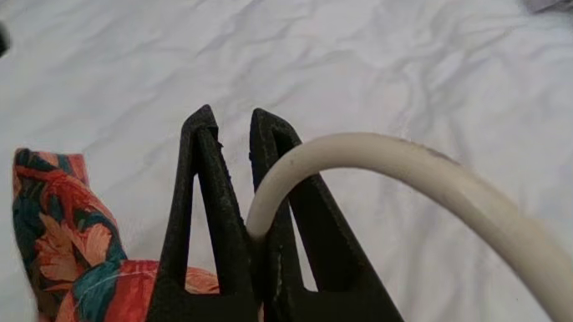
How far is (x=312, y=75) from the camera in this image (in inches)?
23.37

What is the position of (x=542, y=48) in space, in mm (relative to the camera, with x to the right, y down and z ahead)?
(251, -113, 579)

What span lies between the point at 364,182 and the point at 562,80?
214 millimetres

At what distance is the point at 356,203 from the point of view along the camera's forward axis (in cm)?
51.8

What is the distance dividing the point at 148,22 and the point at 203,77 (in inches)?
4.90

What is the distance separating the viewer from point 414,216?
1.654 ft

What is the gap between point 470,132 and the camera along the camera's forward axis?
1.760 feet

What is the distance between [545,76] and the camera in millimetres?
561

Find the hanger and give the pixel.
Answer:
(456, 196)

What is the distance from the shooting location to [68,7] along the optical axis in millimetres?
688

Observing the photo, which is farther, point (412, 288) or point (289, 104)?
point (289, 104)

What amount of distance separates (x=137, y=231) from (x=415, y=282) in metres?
0.26

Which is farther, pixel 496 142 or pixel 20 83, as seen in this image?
pixel 20 83

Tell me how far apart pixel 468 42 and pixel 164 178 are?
347mm

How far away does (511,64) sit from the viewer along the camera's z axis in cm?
57.1

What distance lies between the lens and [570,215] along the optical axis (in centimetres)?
48.8

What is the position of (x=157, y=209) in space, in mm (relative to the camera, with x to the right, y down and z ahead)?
(-131, 49, 531)
